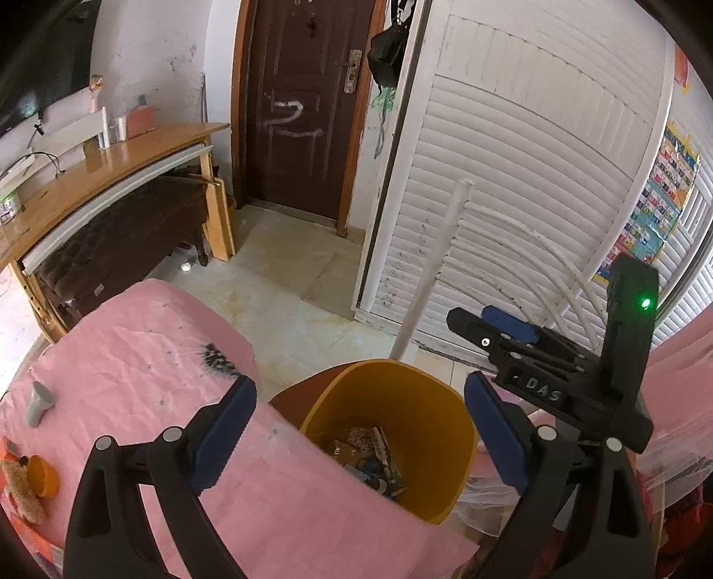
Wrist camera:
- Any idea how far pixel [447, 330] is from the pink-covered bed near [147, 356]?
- Around 1.065 m.
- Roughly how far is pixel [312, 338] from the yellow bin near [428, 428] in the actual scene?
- Around 0.822 m.
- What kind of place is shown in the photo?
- A room in a home
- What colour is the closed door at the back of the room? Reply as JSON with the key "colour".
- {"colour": "dark brown"}
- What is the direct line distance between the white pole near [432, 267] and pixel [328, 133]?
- Around 1.298 m.
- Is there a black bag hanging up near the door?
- Yes, a black bag is hanging beside the door.
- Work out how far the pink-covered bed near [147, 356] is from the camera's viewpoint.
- Around 0.195 m.
